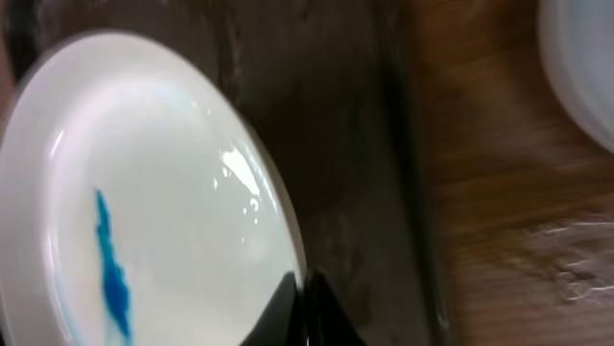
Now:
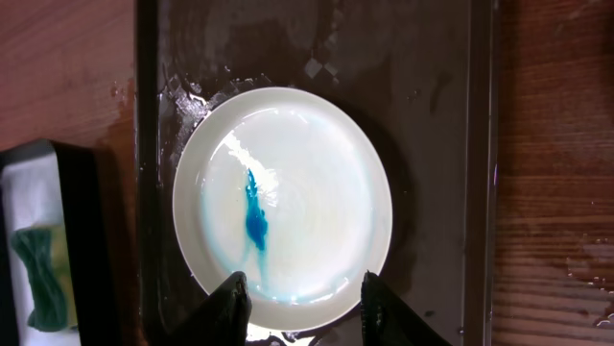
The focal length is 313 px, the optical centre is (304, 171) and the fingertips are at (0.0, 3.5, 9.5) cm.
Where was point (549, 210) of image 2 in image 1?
[485, 213]
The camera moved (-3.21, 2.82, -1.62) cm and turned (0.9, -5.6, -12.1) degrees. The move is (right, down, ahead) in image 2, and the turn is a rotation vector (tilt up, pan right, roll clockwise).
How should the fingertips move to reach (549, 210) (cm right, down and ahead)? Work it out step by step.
In image 1: (485, 213)
Lens distortion: small
With the camera's turn undone = (485, 213) rotated by (-0.9, 5.6, 12.1) degrees = (514, 264)
Parallax in y = 264 - 210 = 54 px
Pixels from centre = 264 - 171 = 93 px
Depth = (focal length × move down - pixels from centre × move ahead) / parallax = (313 × 2.82 - 93 × (-1.62)) / 54 = (882.66 - (-150.66)) / 54 = 1033.32 / 54 = 19.1 cm
Right of the camera ≈ 15.2 cm
Down from the camera ≈ 2.4 cm
From the fingertips = (right, down, depth) - fingertips = (15.2, 2.4, 19.1) - (0.0, 3.5, 9.5) = (15.2, -1.1, 9.6) cm
If I closed now, would that point be between the fingertips? no
